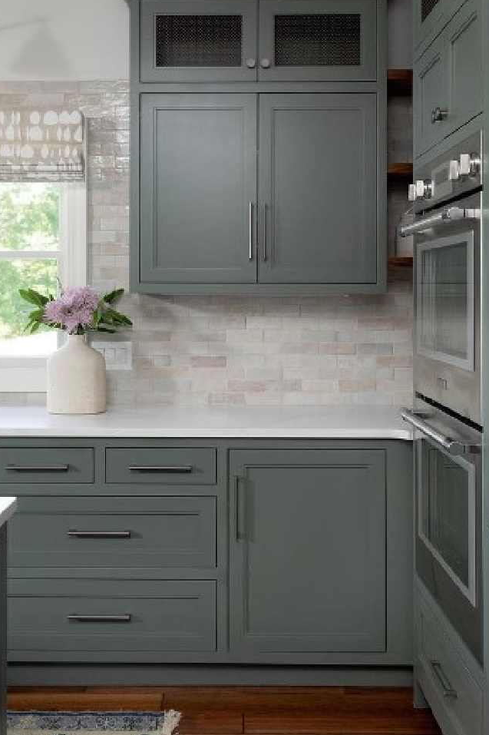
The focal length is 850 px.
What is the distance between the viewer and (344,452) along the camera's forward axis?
9.98 ft

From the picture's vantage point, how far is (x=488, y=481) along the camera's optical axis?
6.79 ft

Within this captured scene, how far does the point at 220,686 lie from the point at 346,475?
89cm

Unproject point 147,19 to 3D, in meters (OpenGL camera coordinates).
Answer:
(-0.38, 1.36, -3.29)

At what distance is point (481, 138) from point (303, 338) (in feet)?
5.34

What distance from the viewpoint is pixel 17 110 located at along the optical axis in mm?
3587

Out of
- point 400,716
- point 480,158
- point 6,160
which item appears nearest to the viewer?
point 480,158

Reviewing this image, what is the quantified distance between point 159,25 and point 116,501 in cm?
183

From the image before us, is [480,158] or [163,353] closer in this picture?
[480,158]

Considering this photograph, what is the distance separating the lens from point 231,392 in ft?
12.0

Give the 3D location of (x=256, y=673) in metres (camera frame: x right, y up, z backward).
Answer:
(0.05, -1.10, -3.12)

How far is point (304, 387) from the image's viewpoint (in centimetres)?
364

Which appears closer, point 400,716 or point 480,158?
point 480,158

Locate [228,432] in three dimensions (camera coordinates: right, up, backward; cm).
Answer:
(-6, -23, -304)

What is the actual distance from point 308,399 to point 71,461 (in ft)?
3.50

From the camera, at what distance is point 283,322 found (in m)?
3.63

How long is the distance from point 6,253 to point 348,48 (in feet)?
5.50

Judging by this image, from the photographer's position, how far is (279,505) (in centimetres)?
306

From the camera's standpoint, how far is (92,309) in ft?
11.1

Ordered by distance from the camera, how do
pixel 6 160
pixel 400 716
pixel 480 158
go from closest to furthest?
pixel 480 158
pixel 400 716
pixel 6 160

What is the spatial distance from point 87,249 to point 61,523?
46.8 inches

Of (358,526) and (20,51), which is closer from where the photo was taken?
(358,526)

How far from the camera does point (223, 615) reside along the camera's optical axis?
3093 mm
